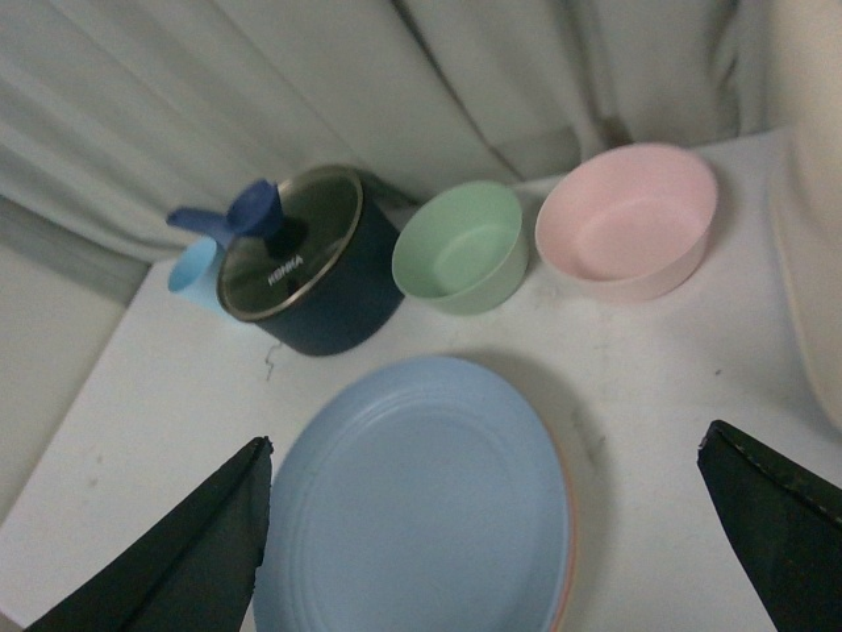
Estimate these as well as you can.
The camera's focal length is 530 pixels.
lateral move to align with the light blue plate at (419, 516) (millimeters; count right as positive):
-10
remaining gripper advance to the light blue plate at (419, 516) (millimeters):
163
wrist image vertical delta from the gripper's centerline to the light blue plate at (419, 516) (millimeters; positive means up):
-220
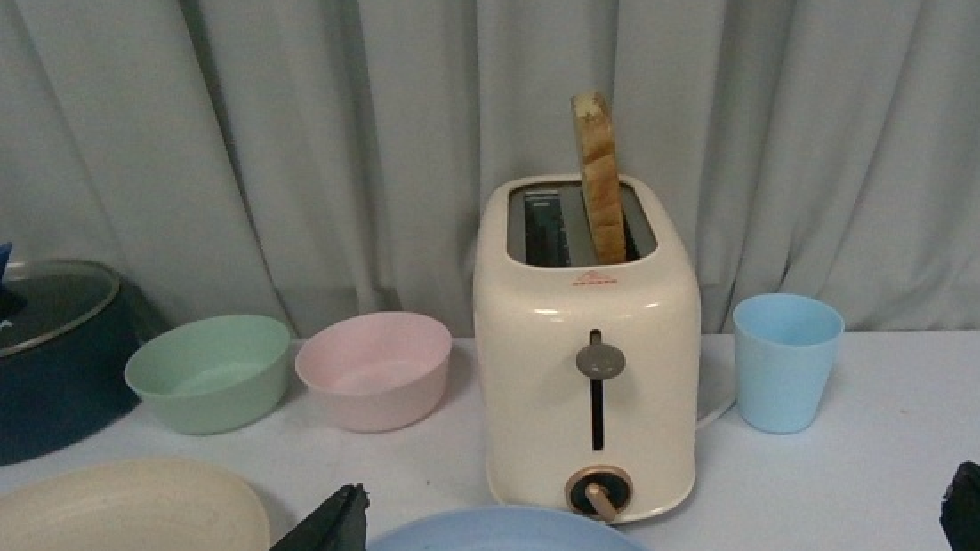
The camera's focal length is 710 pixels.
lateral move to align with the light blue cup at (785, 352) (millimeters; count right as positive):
134
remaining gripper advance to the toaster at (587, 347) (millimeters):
226
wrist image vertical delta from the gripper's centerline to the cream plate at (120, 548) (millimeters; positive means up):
-259
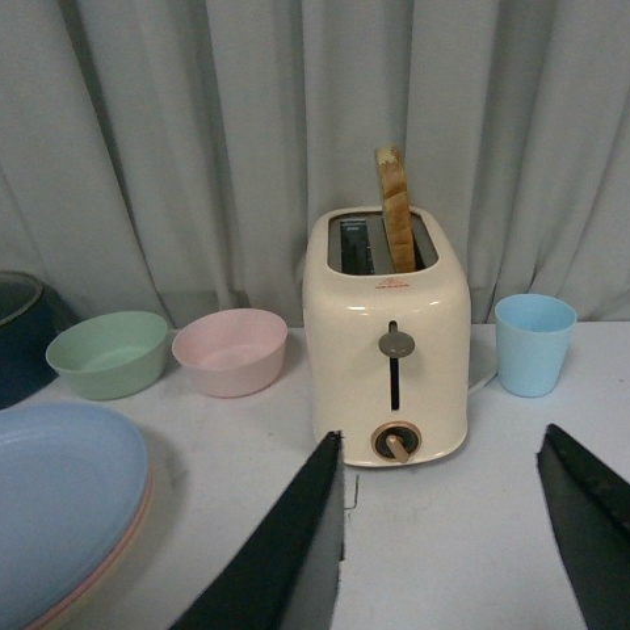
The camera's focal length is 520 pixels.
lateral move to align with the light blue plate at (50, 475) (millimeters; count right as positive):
-278
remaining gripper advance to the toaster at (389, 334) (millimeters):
223
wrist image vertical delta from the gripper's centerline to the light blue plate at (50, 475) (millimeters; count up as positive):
-255
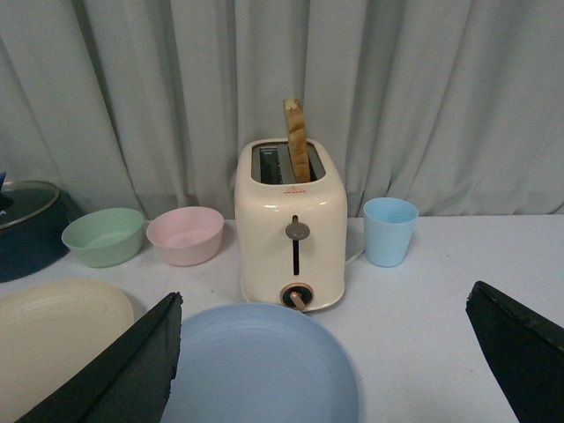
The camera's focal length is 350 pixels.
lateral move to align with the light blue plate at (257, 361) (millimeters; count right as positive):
-35
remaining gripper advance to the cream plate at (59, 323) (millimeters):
226
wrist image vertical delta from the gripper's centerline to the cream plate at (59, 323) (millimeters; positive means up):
-259
